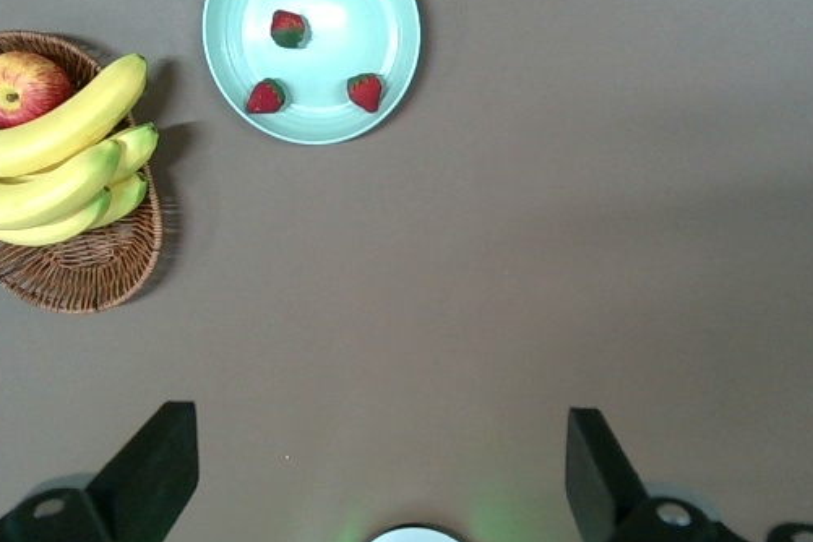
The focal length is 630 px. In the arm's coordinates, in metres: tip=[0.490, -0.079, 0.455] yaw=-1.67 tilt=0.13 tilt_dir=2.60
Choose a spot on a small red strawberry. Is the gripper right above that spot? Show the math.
Small red strawberry: at (364, 86)
Going straight down, the gripper lands at: (436, 172)
Offset right in the image ~ -0.064 m
Offset up in the image ~ 0.085 m
Image right, in the arm's axes = (cos(yaw), sin(yaw)) = (cos(-1.67), sin(-1.67)) = (-0.099, -0.995)
Image up, in the arm's axes = (-sin(yaw), cos(yaw)) = (0.995, -0.099)
Move = offset right * image right + offset up * image up = -0.064 * (-0.099, -0.995) + 0.085 * (0.995, -0.099) = (0.091, 0.055) m
Target = tip + move = (0.490, -0.079) + (0.091, 0.055) = (0.581, -0.024) m
Distance to move = sqrt(0.091**2 + 0.055**2) = 0.106 m
Lined up (within 0.02 m)? 0.106 >= 0.02, so no
